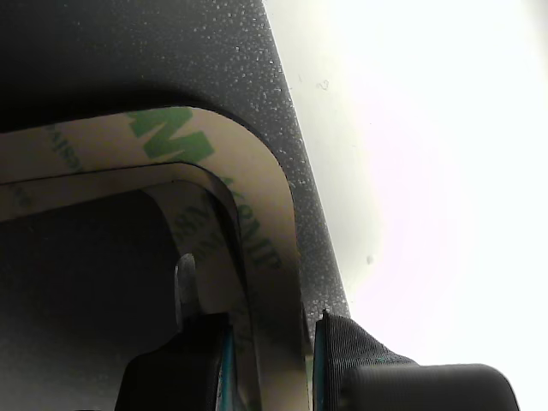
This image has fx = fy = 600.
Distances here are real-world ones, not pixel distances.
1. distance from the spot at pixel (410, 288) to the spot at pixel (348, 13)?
~2.8 inches
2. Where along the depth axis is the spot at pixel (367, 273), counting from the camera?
~5.8 inches
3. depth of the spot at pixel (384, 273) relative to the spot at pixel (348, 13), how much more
~0.9 inches
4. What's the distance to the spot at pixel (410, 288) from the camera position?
~5.9 inches
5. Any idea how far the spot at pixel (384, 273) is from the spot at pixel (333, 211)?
~0.9 inches
